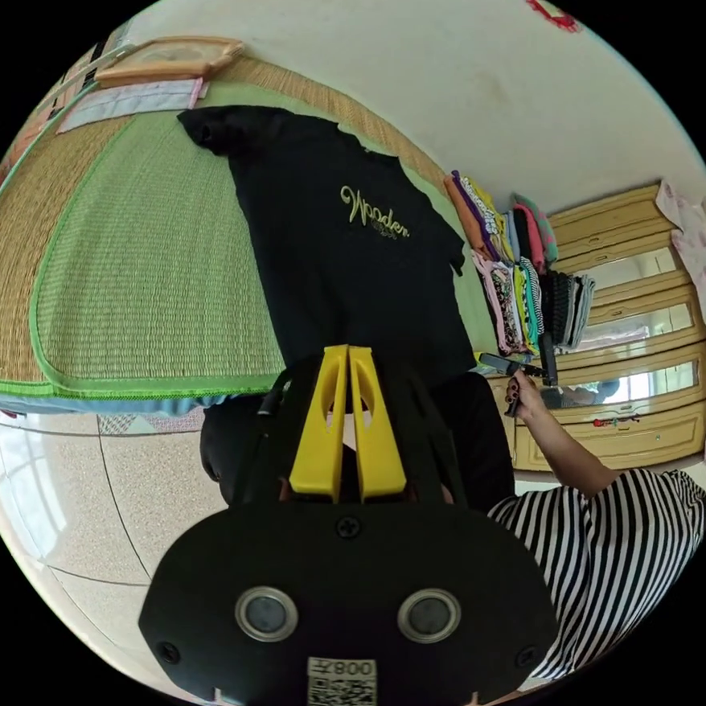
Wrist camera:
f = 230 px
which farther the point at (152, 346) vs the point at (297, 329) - the point at (297, 329)
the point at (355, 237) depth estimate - 55.6 cm
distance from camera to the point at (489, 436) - 63.8 cm
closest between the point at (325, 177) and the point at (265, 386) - the point at (265, 386)
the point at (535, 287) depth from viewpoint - 103.1 cm
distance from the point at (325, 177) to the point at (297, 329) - 46.8 cm
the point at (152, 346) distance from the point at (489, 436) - 88.3 cm
